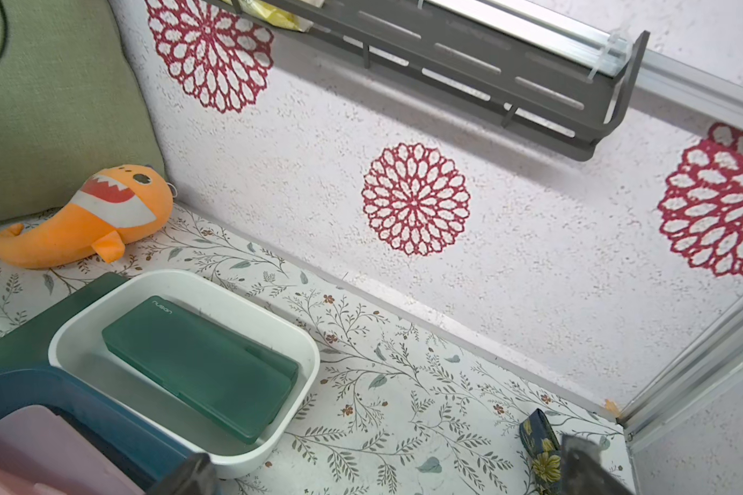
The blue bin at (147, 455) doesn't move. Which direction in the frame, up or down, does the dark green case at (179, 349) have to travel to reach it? down
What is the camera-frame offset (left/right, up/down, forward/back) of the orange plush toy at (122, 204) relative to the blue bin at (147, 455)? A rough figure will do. 15 centimeters left; 25 centimeters up; 16 centimeters forward
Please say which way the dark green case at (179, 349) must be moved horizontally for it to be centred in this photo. right
